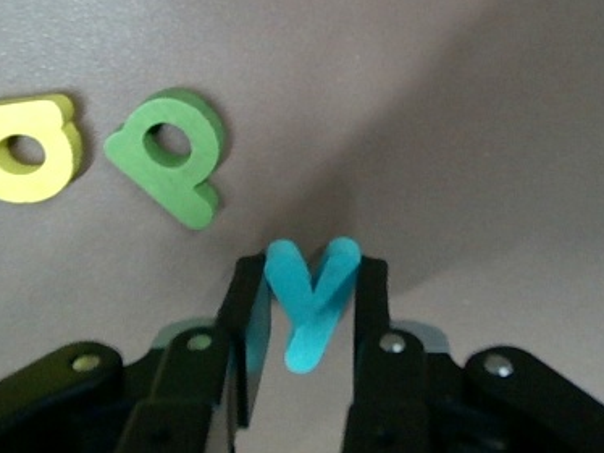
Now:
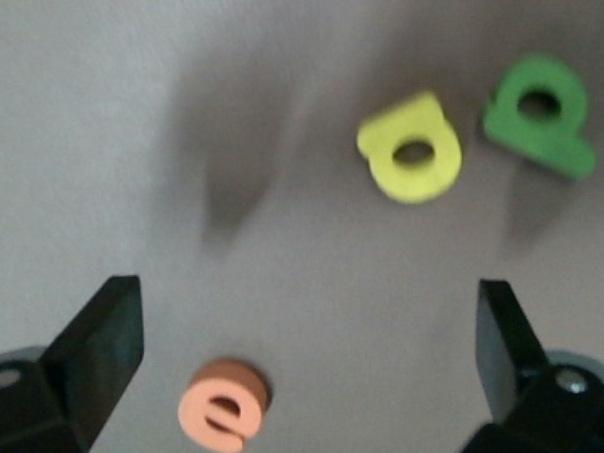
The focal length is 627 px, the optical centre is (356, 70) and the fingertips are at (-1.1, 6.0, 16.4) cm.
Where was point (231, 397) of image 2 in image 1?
out of view
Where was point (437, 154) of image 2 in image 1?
[47, 160]
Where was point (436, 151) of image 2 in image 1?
[47, 157]
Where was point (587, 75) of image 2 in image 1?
[235, 132]
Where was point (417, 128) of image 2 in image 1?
[30, 128]
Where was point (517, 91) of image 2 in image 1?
[148, 123]
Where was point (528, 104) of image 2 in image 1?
[163, 139]
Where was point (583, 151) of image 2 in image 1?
[199, 201]
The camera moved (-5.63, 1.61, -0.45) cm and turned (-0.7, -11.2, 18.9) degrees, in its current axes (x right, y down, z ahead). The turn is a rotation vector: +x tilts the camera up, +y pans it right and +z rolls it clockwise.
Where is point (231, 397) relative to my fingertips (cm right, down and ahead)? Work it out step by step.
Same point in image 1: out of view, so can't triangulate
Depth: about 18.4 cm
Right of the camera = (x - centre x) * depth / focal length = (231 - 356) * 18.4 / 627 = -3.7 cm
Down from the camera = (y - centre y) * depth / focal length = (397 - 70) * 18.4 / 627 = 9.6 cm
From the fingertips = (right, down, depth) - fingertips = (-3.7, 9.6, 18.4) - (-1.1, 6.0, 16.4) = (-2.6, 3.6, 2.0) cm
Between the fingers? no
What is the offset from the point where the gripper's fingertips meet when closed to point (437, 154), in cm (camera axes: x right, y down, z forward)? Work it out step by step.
Same point in image 1: (47, 160)
Lens distortion: small
Without the rotation = (47, 160) rotated by (0.7, 11.2, -18.9) degrees = (226, 216)
Disparity in x = 226 - 437 = -211 px
Pixels from centre = 226 - 356 = -130 px
Depth = (focal length * move right - pixels from centre * move ahead) / disparity = (627 * (-5.63) - (-130) * (-0.45)) / (-211) = (-3530.01 - 58.5) / (-211) = -3588.51 / (-211) = 17.0 cm
Right of the camera = (x - centre x) * depth / focal length = (437 - 356) * 17.0 / 627 = 2.2 cm
Down from the camera = (y - centre y) * depth / focal length = (154 - 70) * 17.0 / 627 = 2.3 cm
From the fingertips = (right, down, depth) - fingertips = (2.2, 2.3, 17.0) - (-1.1, 6.0, 16.4) = (3.3, -3.7, 0.6) cm
Between the fingers? no
